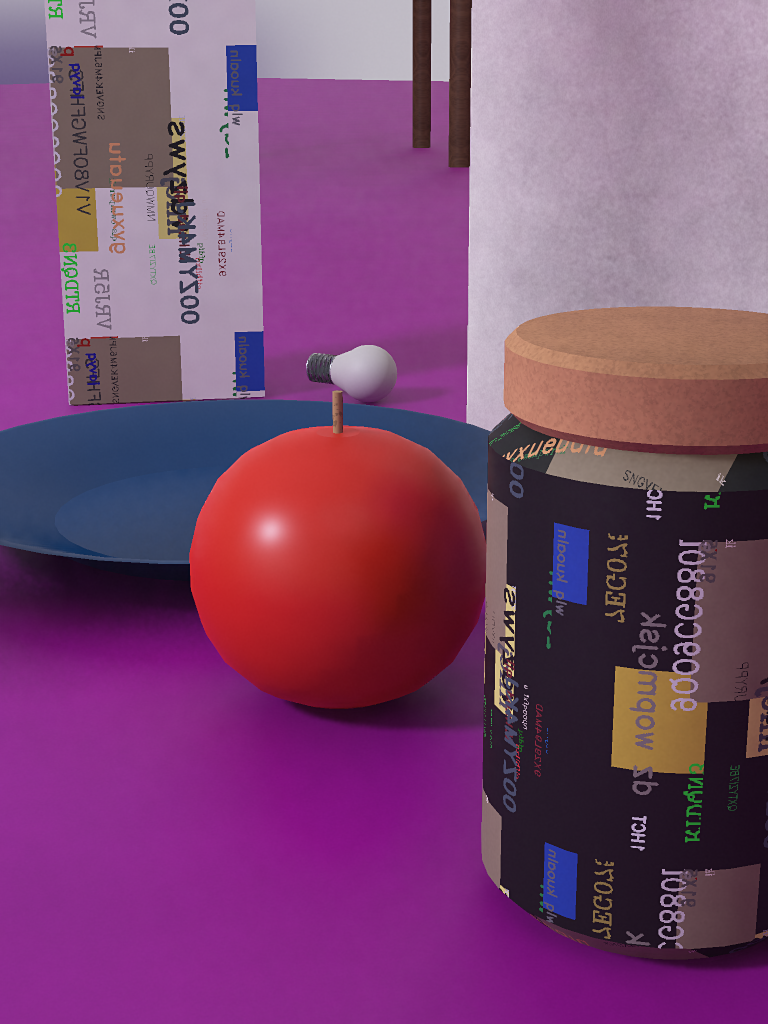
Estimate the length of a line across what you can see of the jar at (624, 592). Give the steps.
Real span ≈ 12.1 cm
Opposite edges: (624, 307), (624, 954)
Span in pixels = 954 - 307 = 647 px
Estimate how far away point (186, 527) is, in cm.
53.3
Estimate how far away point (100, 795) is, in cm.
35.3
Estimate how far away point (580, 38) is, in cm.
58.5
